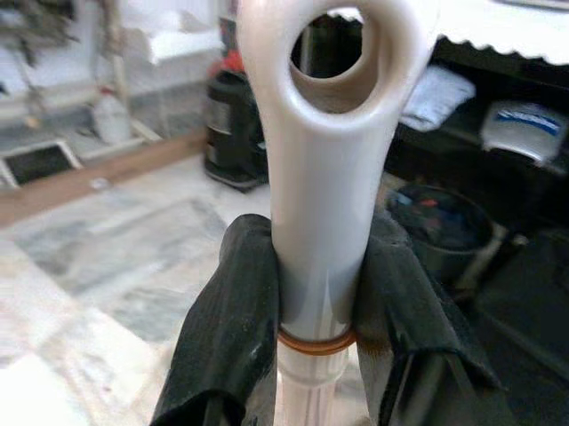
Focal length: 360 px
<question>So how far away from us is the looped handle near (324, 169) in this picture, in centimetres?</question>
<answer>6 centimetres.</answer>
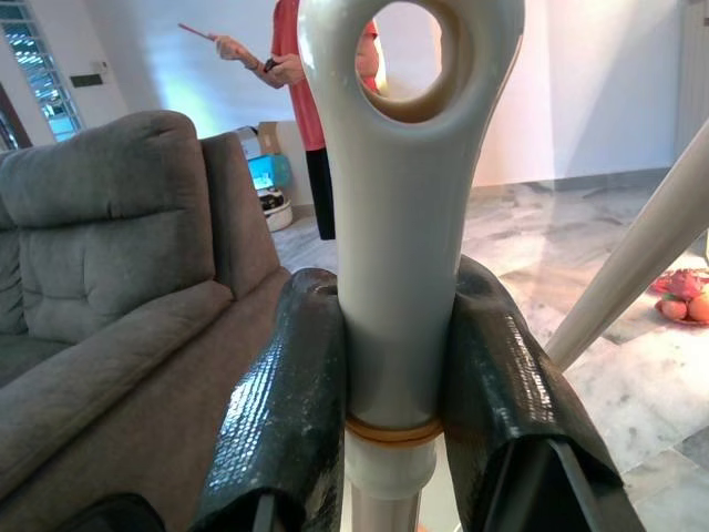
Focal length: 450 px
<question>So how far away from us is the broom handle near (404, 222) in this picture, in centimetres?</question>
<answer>7 centimetres.</answer>
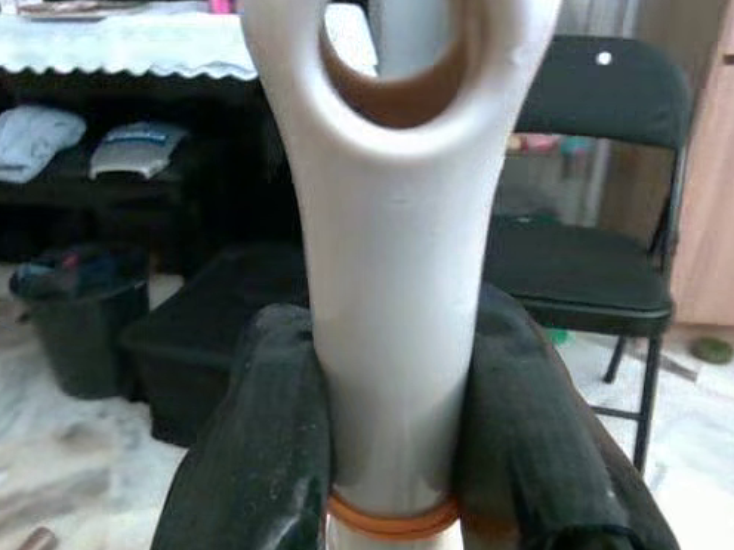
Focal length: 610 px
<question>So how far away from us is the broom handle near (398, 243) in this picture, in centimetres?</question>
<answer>6 centimetres.</answer>
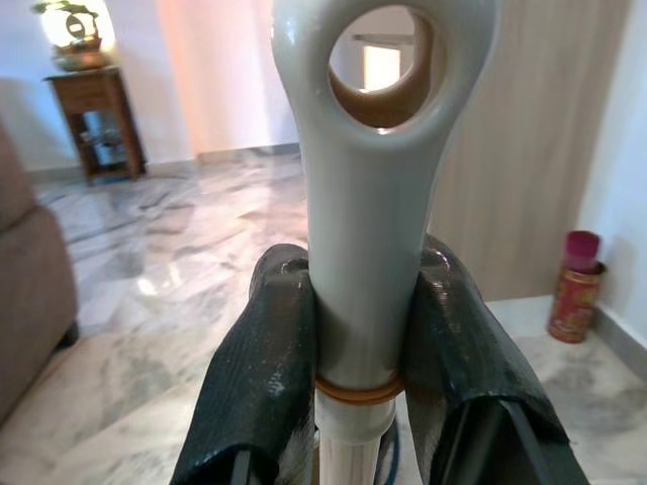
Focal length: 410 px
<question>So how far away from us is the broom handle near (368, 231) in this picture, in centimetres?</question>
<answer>7 centimetres.</answer>
